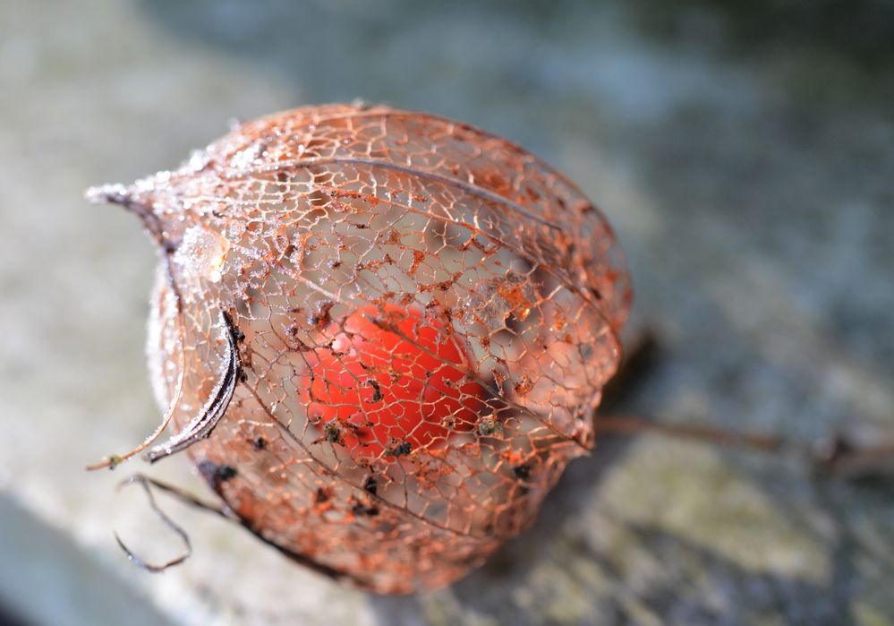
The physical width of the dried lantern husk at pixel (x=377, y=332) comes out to 3.9 centimeters.
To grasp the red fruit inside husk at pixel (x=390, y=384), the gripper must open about 1.4 centimeters.
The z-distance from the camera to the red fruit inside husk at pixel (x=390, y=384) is 10.0 centimeters.
